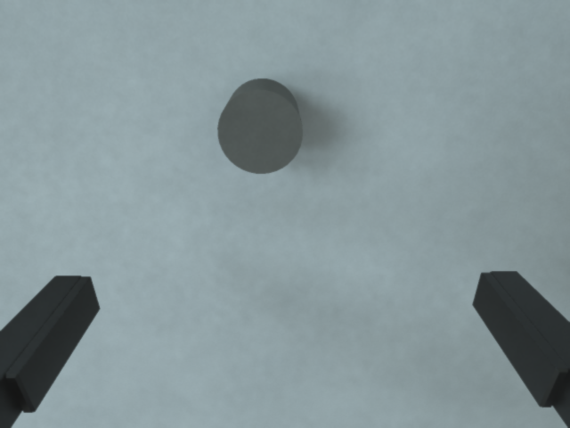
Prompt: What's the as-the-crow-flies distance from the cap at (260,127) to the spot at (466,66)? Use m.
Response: about 0.070 m

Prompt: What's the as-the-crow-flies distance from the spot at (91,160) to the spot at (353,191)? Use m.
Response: about 0.094 m

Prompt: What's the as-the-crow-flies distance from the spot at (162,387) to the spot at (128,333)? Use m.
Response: about 0.037 m

